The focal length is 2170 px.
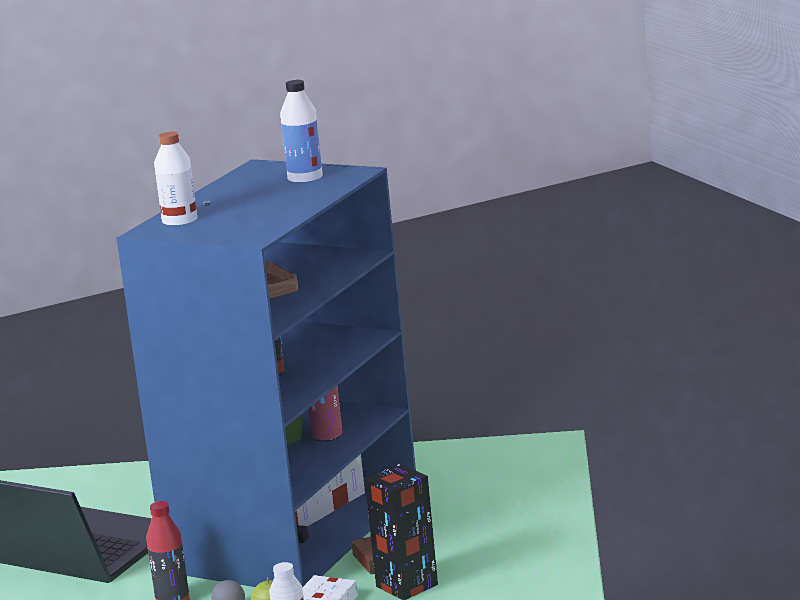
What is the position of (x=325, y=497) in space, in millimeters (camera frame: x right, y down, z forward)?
(-128, 339, 3722)

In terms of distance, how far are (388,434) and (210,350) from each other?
0.52 meters

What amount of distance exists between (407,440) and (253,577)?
0.42m

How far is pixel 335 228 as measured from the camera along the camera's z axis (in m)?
3.70

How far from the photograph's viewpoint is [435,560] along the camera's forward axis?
345.5 cm

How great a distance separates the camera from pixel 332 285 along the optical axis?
11.586 ft

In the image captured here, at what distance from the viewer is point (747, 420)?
574.5 cm

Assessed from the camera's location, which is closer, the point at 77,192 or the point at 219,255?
the point at 219,255

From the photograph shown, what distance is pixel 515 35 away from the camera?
758.6 cm

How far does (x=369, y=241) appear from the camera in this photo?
368.0 centimetres

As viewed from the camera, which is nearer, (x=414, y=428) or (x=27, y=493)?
(x=27, y=493)

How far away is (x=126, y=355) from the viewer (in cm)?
660.9

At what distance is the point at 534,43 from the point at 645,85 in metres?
0.51

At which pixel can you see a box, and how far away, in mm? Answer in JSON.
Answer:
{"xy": [401, 531], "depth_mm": 3395}

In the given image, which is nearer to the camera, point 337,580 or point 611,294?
point 337,580

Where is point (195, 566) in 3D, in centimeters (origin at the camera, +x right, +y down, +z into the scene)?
(-33.6, 43.8, 356.5)

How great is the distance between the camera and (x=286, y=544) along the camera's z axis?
3.46 meters

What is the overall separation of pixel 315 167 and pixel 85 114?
3.52 m
